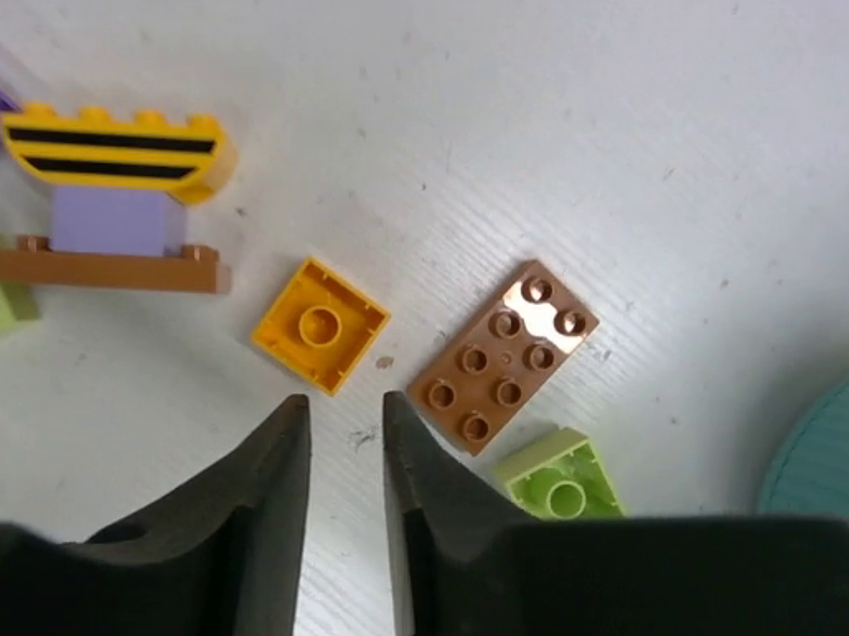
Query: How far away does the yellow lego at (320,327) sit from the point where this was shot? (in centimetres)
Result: 20.6 cm
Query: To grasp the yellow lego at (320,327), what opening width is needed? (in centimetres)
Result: 3.2 cm
